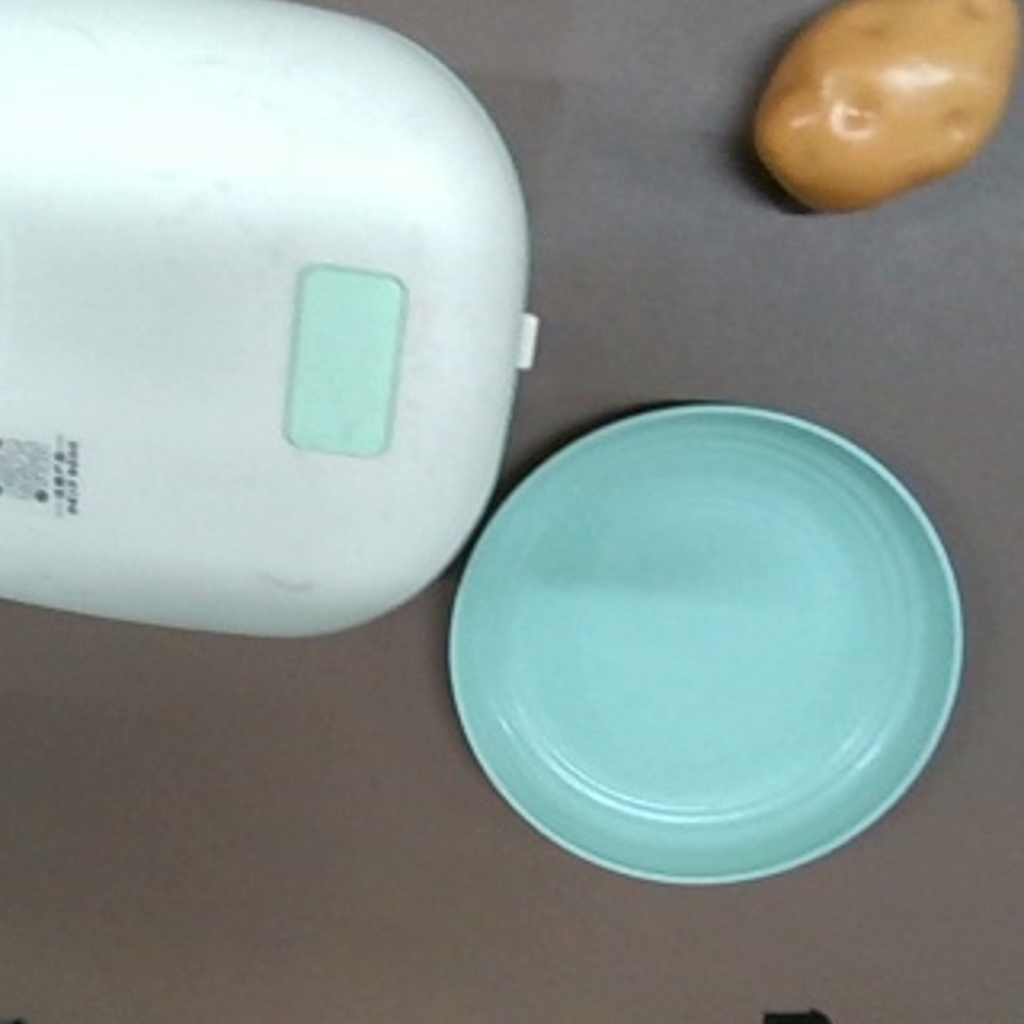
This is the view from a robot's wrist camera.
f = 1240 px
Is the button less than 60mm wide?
yes
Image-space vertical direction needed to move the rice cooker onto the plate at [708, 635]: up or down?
down
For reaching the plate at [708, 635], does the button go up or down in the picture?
down
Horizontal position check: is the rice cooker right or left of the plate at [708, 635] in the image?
left
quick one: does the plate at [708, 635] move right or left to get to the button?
left
